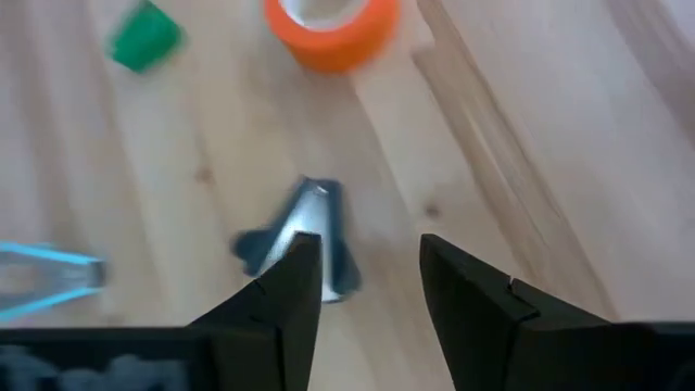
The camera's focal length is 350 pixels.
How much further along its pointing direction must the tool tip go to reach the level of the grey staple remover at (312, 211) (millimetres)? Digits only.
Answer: 54
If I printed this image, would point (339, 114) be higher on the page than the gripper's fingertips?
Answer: yes
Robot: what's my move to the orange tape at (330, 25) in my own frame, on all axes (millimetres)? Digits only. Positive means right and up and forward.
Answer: [-17, 71, 76]
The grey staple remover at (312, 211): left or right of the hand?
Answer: left
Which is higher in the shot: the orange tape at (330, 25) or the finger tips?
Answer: the orange tape at (330, 25)
